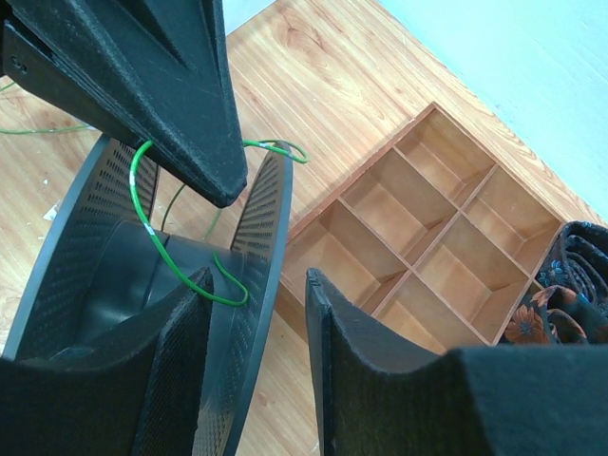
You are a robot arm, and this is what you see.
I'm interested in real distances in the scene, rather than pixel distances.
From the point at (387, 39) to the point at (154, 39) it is 47.0 cm.
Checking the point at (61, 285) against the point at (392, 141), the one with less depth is the point at (61, 285).
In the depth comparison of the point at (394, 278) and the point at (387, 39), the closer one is the point at (394, 278).
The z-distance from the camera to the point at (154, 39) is 11.0 cm.
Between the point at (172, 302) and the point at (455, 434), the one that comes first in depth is the point at (455, 434).
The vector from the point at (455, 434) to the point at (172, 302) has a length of 8.5 cm.
